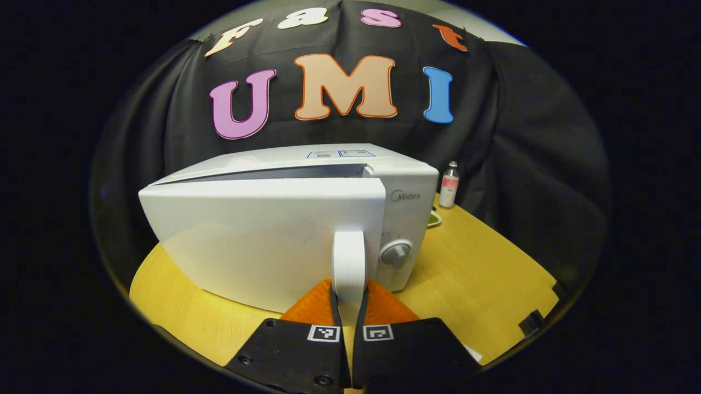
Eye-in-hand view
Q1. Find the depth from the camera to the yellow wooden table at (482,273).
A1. Its depth is about 254 mm.

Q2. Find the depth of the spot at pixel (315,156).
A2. Its depth is about 203 mm.

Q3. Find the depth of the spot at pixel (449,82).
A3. Its depth is about 462 mm.

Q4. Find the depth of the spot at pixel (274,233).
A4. Its depth is about 122 mm.

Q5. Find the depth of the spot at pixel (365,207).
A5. Its depth is about 115 mm.

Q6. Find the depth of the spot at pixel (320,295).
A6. Its depth is about 102 mm.

